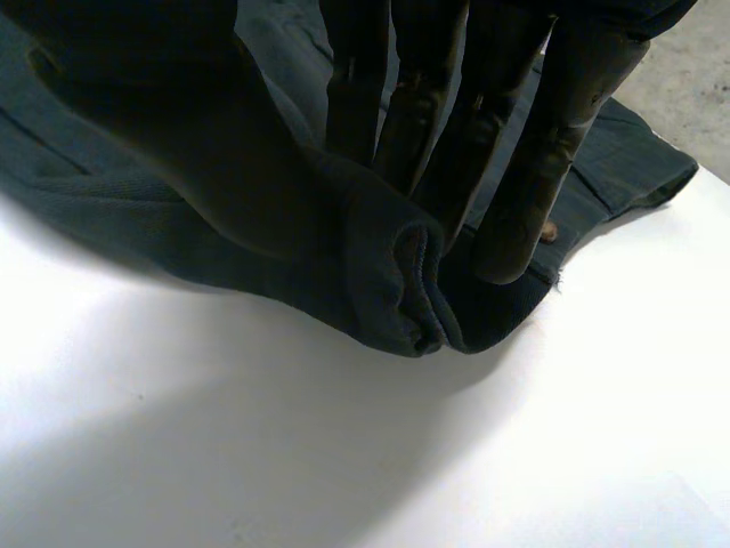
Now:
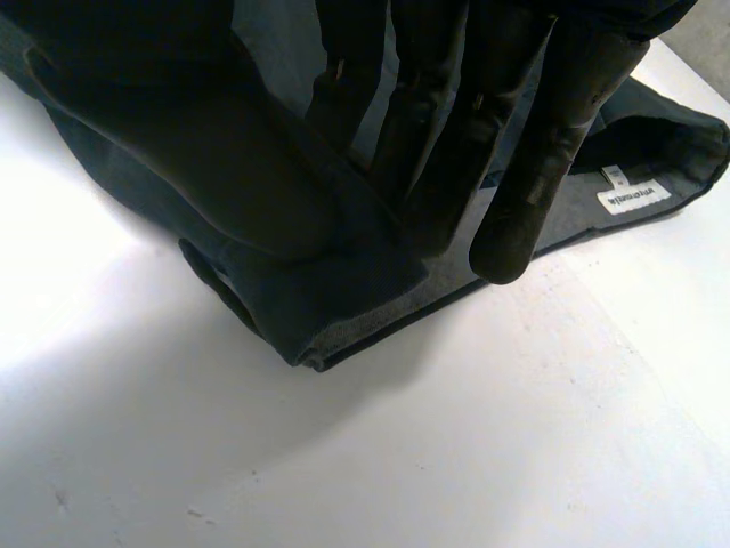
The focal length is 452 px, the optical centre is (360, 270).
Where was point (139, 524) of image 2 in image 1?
out of view
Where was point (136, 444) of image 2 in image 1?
out of view
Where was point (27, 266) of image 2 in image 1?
out of view
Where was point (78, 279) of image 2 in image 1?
out of view
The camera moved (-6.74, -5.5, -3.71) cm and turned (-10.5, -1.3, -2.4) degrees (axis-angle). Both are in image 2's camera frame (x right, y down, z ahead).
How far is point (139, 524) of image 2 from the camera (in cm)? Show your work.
Match in image 1: out of view, so can't triangulate
Estimated depth ≈ 10.8 cm
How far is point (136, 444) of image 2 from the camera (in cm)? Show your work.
Match in image 1: out of view, so can't triangulate
Estimated depth ≈ 11.6 cm
